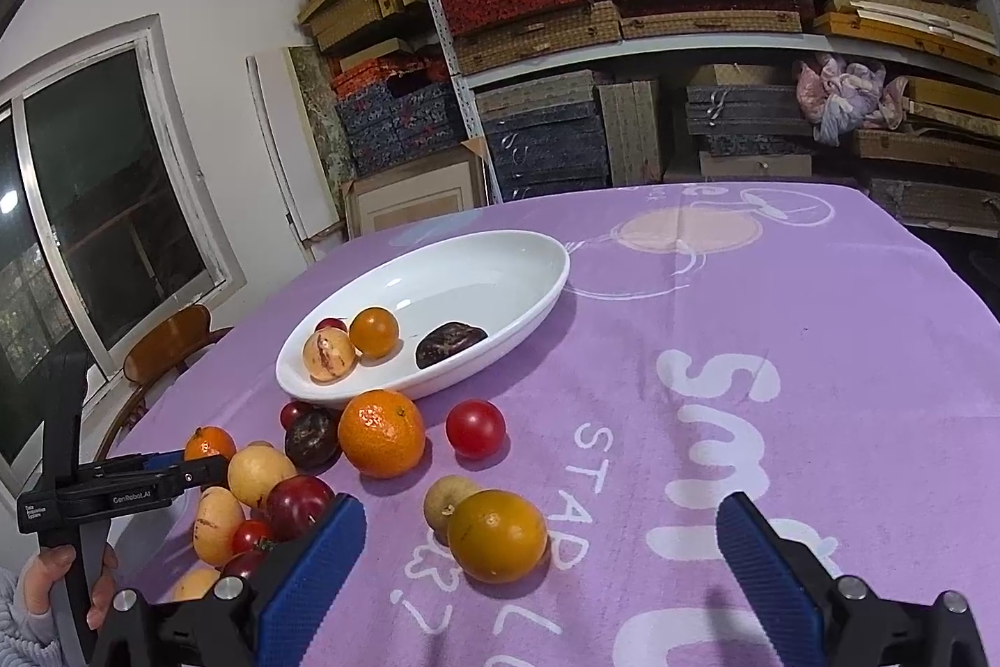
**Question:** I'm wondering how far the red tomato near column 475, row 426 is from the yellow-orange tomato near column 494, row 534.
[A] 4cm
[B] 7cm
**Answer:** B

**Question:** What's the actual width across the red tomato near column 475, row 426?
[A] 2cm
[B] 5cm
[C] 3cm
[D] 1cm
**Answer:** C

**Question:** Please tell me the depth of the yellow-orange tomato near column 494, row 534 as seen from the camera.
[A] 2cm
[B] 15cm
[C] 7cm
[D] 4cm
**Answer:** B

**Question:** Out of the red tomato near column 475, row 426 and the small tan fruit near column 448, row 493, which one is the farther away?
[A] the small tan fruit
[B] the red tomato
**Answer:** B

